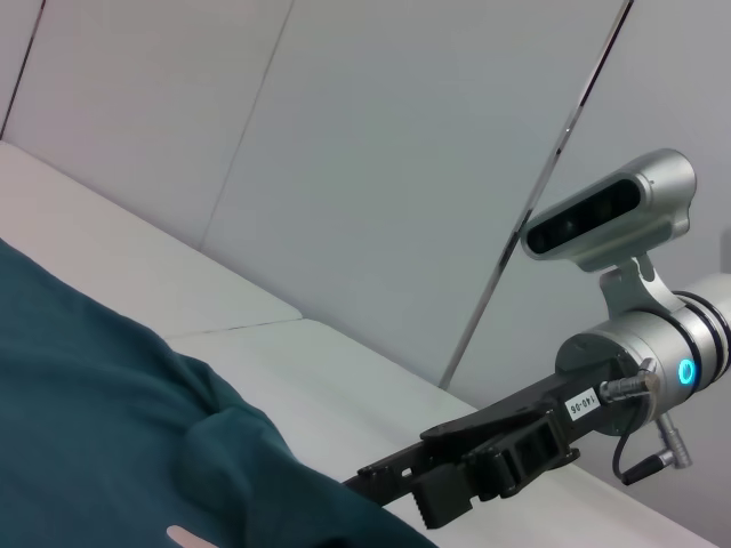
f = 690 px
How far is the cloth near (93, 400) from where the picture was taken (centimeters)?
44.4 cm

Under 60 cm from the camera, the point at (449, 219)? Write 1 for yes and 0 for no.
0

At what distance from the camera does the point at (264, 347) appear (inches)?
27.2 in

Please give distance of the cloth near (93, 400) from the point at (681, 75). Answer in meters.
0.630 m

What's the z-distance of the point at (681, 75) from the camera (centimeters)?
71.2 cm

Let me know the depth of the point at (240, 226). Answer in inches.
36.2 in

